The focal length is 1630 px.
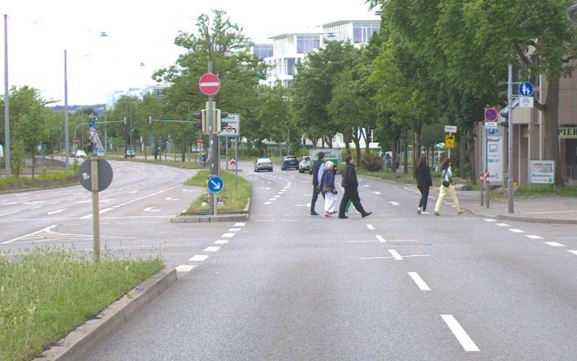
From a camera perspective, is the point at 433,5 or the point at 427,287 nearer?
the point at 427,287

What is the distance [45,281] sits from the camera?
48.8 ft

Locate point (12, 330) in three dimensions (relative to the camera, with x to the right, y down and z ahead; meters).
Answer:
(-1.88, 1.01, 11.21)

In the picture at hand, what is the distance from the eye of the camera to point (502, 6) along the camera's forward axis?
2363 inches

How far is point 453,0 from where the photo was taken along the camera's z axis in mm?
61618

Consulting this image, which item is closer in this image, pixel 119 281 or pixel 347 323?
pixel 347 323

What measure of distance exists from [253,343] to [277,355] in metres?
0.83

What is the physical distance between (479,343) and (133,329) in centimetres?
305

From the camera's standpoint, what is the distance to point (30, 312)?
12.7 metres

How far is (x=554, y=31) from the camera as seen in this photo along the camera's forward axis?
6294 centimetres

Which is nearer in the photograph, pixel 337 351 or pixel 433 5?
pixel 337 351

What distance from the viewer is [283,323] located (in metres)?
15.2

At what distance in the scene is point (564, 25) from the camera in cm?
6082

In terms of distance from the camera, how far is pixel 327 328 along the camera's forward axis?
1473 centimetres

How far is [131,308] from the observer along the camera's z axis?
15071 millimetres

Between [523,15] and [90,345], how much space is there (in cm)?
4755

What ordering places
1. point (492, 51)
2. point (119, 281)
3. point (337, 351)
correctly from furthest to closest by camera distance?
point (492, 51) > point (119, 281) > point (337, 351)

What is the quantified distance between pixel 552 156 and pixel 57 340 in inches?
2663

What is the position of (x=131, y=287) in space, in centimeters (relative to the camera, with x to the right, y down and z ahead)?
(-159, 107, 1656)

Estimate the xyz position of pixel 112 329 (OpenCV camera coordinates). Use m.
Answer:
(-1.42, 1.19, 13.22)

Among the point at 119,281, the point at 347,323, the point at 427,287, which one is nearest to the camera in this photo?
the point at 347,323

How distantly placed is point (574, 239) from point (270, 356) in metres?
20.0

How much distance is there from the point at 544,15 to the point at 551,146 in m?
20.7
